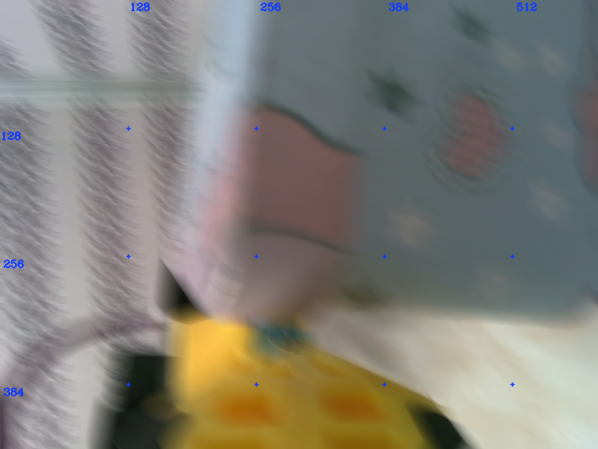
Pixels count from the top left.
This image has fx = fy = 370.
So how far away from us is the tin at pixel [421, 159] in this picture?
The tin at pixel [421, 159] sits about 6.9 cm away.
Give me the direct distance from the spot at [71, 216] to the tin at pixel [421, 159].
Just about 76.3 cm.
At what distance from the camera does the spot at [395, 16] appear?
I'd say 6.5 cm.
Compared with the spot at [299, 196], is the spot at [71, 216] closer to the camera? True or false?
False
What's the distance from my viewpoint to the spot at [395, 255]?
I'd estimate 6.9 cm.
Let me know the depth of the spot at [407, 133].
Roughly 6.8 cm from the viewpoint.
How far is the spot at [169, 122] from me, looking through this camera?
Looks like 78.3 cm.
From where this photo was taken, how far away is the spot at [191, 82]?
Depth: 78.8 cm.
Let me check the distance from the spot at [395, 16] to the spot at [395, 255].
About 4.3 cm, straight-line.
